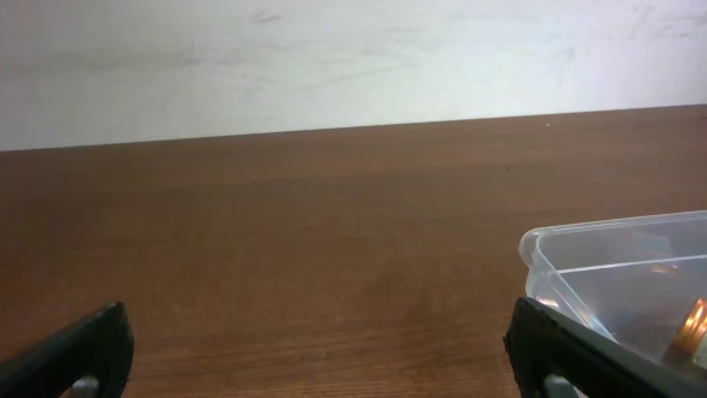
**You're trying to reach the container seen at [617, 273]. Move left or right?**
It's right for the container seen at [617, 273].

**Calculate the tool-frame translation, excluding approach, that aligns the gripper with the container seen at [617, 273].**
Move 19.7 cm right and 9.6 cm down.

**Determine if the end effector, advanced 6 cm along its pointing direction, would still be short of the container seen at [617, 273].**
yes

